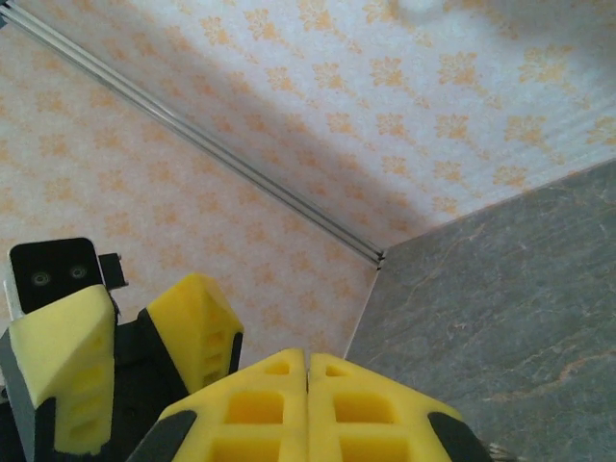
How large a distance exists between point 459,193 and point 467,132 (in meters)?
0.14

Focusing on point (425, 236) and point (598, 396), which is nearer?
point (598, 396)

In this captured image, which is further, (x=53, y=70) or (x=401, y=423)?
(x=53, y=70)

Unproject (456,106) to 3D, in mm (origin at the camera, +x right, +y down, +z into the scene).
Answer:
(200, -168, 516)

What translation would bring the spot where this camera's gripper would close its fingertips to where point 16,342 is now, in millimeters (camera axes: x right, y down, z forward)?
(-102, 4, 35)

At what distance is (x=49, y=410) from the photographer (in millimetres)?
127

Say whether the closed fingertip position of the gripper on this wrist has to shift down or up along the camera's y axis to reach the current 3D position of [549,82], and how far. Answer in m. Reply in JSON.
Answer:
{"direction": "up", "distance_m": 0.205}

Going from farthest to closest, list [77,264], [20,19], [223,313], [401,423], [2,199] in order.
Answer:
[20,19] → [2,199] → [77,264] → [223,313] → [401,423]

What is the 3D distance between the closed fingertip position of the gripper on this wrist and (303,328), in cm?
77.5

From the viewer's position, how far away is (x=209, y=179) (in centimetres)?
84.5

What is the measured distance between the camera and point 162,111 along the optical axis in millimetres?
819

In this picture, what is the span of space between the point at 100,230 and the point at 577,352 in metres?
0.78

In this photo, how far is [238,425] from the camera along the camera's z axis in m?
0.06

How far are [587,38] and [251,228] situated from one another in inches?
26.06

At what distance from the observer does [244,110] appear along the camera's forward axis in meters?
0.72

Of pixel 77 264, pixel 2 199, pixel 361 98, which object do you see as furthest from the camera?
pixel 2 199

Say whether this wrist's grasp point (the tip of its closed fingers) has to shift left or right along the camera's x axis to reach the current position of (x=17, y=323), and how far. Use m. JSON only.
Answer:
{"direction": "left", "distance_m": 0.104}

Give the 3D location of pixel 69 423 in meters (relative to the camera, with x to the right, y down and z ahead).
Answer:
(-0.089, 0.072, 0.136)

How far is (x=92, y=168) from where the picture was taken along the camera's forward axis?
0.75 meters

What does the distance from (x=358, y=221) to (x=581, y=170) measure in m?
0.46

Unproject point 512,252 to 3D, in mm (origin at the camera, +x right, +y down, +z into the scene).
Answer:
(284, 35, 530)

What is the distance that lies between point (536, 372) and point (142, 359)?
0.40 m

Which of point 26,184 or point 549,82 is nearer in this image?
point 549,82

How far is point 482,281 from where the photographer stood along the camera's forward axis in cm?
55.0

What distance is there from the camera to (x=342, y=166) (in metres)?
0.74

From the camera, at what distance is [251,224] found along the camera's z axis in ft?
2.81

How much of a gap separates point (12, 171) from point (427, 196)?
2.546ft
